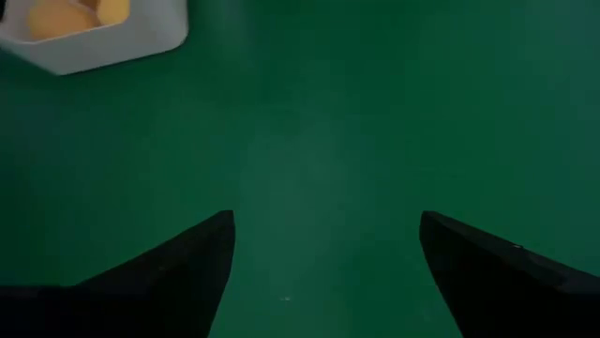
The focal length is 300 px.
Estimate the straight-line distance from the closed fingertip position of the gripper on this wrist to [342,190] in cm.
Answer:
17.3

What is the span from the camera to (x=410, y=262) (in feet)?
0.836

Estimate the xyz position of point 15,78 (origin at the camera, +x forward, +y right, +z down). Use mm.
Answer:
(377, -358, -115)

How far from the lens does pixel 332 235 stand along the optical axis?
0.271 metres

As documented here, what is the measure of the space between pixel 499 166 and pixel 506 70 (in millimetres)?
96

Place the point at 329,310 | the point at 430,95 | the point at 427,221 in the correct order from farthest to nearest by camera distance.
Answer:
the point at 430,95
the point at 329,310
the point at 427,221

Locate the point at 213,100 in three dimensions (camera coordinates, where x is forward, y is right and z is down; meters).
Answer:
(0.327, -0.095, -0.074)

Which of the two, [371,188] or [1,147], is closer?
[371,188]

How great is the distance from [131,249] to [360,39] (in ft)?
1.030

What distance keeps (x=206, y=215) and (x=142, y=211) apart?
0.070 metres

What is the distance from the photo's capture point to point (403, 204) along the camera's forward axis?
0.880ft

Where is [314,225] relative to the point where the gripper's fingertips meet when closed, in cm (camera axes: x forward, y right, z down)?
(16.6, 0.1, 3.2)

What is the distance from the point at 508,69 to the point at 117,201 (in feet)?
1.339

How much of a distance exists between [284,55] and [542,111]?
25.1 cm

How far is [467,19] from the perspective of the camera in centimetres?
30.6

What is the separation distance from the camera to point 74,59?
0.336 m

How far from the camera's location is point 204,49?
1.137ft

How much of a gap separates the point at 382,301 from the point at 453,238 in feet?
0.615

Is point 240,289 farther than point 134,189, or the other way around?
point 134,189

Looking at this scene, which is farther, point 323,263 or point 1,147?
point 1,147

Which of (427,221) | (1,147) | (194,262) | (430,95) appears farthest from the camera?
(1,147)

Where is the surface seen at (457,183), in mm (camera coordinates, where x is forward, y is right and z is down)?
(266, 136, 12)

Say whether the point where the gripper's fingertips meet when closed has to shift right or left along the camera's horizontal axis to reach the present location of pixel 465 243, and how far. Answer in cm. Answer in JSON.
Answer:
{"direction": "right", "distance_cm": 3.4}

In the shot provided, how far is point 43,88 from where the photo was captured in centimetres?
36.7

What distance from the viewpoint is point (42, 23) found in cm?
31.9

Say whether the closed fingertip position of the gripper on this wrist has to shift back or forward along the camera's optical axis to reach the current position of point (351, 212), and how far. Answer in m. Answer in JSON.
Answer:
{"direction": "forward", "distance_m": 0.165}

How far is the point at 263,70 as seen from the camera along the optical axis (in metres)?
0.327
